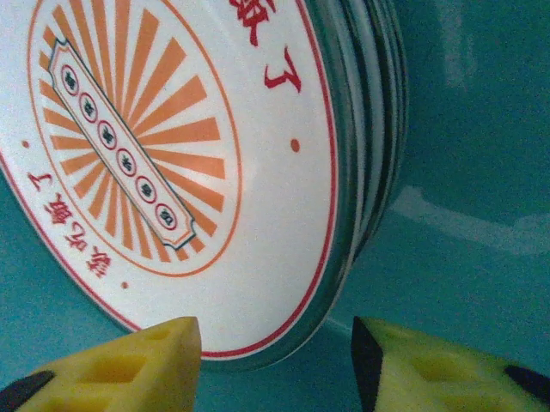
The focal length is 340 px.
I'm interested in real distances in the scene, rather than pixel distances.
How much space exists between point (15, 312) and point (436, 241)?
19.1cm

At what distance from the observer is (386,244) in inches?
5.65

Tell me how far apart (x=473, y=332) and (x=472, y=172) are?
0.068 metres

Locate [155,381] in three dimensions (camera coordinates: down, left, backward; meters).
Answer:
(0.032, 0.021, -0.061)

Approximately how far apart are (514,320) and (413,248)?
4.5 cm

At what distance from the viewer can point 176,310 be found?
0.145 metres

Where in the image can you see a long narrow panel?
(116, 144)

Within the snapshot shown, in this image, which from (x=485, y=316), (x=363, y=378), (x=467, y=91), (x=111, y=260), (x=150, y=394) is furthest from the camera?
(x=111, y=260)

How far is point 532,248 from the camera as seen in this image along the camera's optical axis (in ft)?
0.382

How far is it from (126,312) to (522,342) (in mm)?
168

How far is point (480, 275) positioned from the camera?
12.9cm

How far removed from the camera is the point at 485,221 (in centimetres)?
12.1

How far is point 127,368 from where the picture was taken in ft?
0.234

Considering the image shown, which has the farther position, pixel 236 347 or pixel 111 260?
pixel 111 260

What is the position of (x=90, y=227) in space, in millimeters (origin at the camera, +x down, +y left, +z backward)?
(10, 92, -172)

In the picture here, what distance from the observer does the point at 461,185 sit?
0.120 metres

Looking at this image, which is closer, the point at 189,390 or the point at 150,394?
the point at 150,394

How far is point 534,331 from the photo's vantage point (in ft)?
0.410
